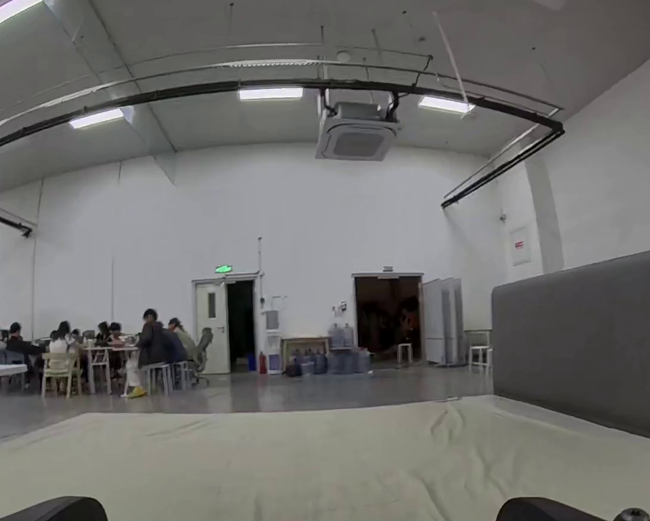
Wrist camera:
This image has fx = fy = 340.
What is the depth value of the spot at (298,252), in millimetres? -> 7522 millimetres.
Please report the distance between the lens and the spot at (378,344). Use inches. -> 308.3 inches.
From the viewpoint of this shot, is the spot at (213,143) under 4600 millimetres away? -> No.
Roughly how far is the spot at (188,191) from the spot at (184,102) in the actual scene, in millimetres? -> 2183 millimetres.
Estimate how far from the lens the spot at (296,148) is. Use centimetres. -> 799.1 centimetres.
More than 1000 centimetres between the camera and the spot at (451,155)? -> No.
